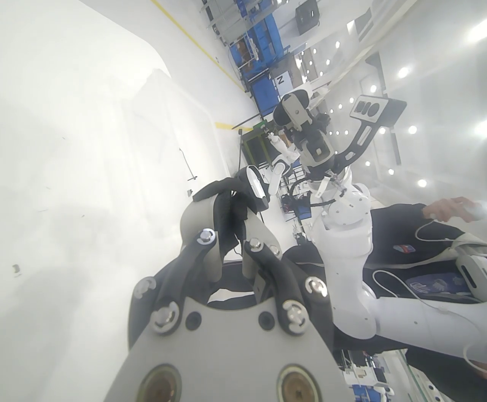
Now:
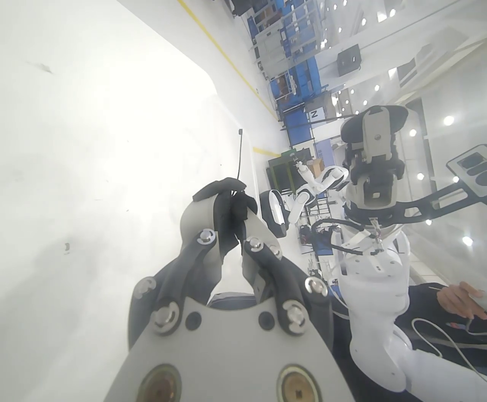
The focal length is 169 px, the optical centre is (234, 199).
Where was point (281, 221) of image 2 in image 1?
[262, 195]
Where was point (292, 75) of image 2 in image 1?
[251, 38]
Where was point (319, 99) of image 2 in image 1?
[282, 62]
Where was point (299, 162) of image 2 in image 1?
[271, 133]
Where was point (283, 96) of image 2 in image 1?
[246, 64]
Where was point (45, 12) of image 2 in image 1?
out of view
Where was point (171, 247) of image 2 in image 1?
[144, 243]
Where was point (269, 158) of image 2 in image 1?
[241, 133]
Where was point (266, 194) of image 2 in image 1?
[243, 170]
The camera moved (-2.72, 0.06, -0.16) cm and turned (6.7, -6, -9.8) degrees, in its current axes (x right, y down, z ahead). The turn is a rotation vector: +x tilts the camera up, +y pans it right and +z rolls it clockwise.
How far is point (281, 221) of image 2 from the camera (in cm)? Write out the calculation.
Same point in image 1: (262, 195)
Lens distortion: small
Corrected for the turn = (262, 195) rotated by (-6.7, 6, 9.8) degrees = (279, 221)
Shift in x = 279 − 281 = -2 px, too small to triangulate
Depth by eye ≈ 229.5 cm
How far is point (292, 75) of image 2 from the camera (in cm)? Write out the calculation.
Same point in image 1: (251, 38)
Lens distortion: small
Corrected for the turn = (251, 38) rotated by (-6.7, 6, 9.8) degrees = (290, 75)
Shift in x = 290 − 292 = -2 px, too small to triangulate
Depth by eye ≈ 539.5 cm
